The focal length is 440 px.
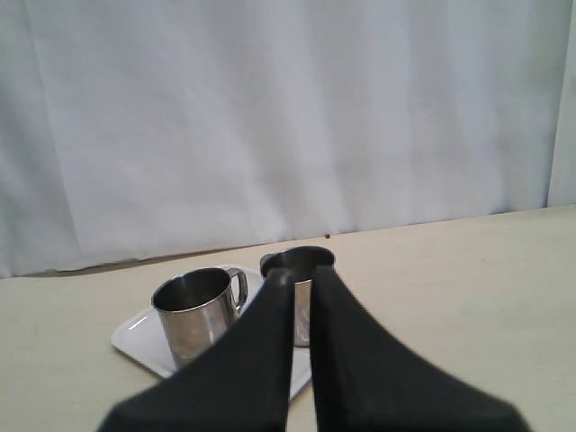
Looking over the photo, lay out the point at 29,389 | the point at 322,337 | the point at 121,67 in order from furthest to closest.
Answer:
the point at 121,67 → the point at 29,389 → the point at 322,337

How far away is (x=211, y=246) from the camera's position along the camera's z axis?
73.2 centimetres

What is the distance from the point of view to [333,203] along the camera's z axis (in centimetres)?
70.9

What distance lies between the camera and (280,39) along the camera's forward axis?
2.041ft

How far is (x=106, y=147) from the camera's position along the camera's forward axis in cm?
67.9

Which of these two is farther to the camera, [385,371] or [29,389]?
[29,389]

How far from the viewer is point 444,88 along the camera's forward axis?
64.1 cm

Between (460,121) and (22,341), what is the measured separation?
67.0cm

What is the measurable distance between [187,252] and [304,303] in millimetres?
334

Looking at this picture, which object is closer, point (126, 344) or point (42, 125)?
point (126, 344)

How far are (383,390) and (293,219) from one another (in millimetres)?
660

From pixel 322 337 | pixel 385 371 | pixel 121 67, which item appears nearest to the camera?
pixel 385 371

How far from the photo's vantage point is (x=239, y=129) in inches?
26.34

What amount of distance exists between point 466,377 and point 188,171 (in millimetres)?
472

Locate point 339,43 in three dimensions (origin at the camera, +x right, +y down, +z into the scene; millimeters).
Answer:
(73, -216, 622)

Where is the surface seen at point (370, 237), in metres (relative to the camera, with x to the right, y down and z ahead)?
(0.130, 0.061, 0.698)

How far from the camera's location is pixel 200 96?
0.654 meters

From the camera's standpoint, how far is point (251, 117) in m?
0.663

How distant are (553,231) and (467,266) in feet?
0.503

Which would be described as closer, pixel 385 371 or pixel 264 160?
pixel 385 371

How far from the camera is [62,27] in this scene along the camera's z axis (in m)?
0.631

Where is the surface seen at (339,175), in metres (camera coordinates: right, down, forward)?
(0.082, -0.037, 0.691)

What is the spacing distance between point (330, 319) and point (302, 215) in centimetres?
63.0
